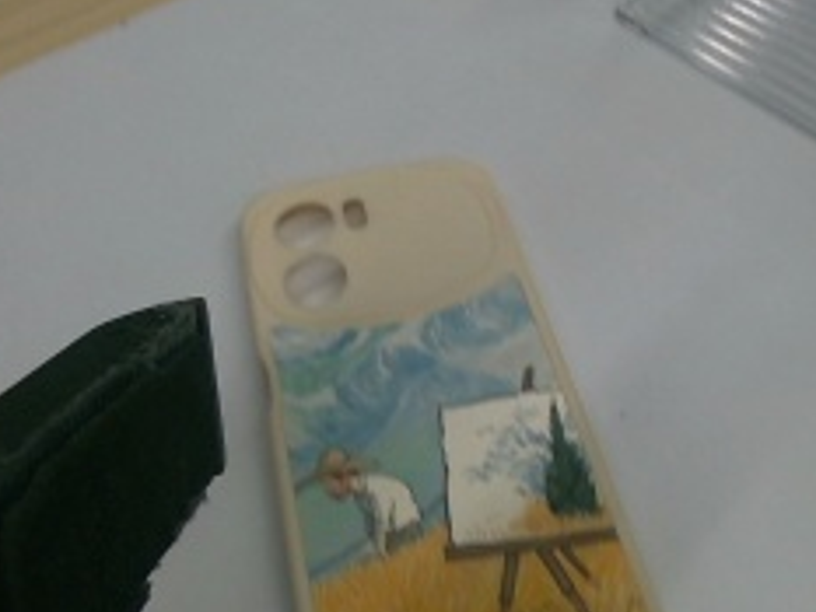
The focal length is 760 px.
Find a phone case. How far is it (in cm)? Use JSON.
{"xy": [474, 592], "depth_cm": 17.8}
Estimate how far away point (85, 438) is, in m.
0.063
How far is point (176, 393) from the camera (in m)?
0.075
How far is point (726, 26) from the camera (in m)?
0.323
